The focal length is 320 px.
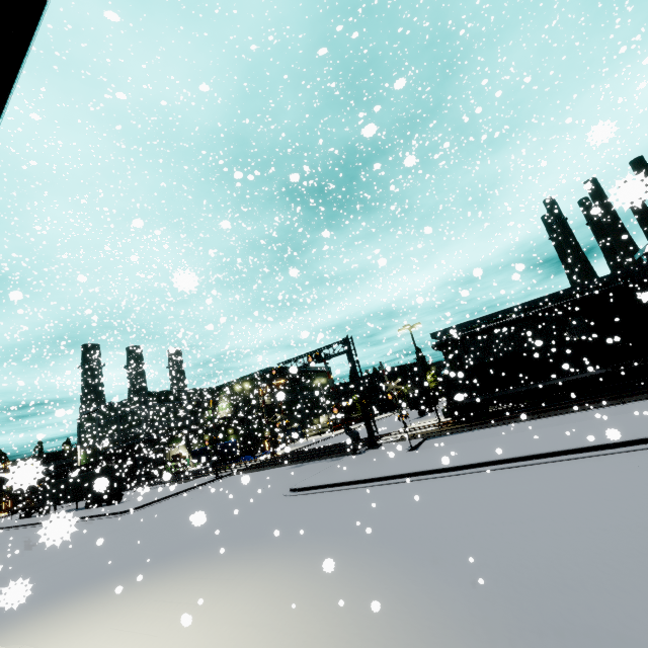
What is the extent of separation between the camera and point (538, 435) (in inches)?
594

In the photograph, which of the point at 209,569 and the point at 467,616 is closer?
the point at 467,616

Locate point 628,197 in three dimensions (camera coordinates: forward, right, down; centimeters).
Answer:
(171, 161, -67)

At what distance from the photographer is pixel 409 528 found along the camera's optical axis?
29.4 feet

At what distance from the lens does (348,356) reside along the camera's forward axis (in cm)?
2675

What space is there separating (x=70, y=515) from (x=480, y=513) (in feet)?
32.0

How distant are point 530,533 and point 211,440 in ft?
106

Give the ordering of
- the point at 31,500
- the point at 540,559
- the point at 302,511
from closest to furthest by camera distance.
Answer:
the point at 540,559, the point at 302,511, the point at 31,500

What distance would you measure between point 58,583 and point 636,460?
65.6 ft

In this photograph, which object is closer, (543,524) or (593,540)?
(593,540)

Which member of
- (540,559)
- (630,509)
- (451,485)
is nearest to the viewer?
(540,559)

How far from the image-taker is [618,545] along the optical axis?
589cm

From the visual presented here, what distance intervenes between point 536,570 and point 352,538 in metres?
4.88

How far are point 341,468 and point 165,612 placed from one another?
13004 mm

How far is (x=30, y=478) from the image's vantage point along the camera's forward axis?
73.7 inches

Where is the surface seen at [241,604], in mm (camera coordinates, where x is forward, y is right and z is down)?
(7086, -1805, 6145)

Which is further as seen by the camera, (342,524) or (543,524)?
(342,524)

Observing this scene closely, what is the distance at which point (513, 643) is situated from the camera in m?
4.33

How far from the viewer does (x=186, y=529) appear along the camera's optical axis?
15273 mm

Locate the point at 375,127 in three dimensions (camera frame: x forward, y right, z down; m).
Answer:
(2.60, 0.41, -1.58)

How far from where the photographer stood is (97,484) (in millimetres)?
4047

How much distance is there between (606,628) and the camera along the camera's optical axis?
421 cm

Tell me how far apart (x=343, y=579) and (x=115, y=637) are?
5.13 m
